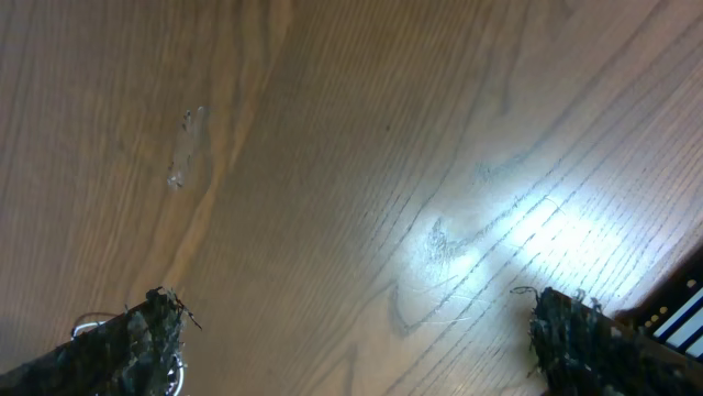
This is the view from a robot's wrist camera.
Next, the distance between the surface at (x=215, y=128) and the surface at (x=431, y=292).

Approx. 0.242 m

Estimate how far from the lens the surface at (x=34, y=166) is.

Approx. 0.331 m

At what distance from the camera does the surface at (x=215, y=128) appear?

Approx. 0.301 m

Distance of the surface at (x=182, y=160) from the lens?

Approx. 0.314 m

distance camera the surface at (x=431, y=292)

Approx. 0.333 m

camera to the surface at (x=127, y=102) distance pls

Approx. 0.302 m

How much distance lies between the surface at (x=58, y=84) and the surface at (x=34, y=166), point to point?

Approx. 0.087 m

